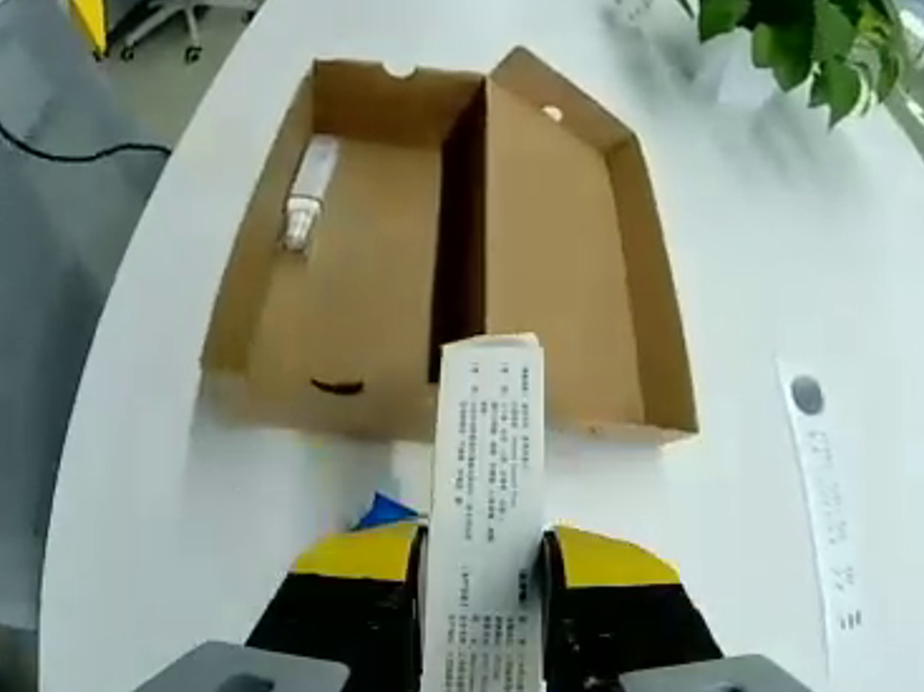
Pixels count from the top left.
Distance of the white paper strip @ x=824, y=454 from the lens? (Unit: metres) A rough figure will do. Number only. 0.38
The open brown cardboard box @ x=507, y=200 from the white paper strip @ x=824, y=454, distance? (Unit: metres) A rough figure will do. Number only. 0.35
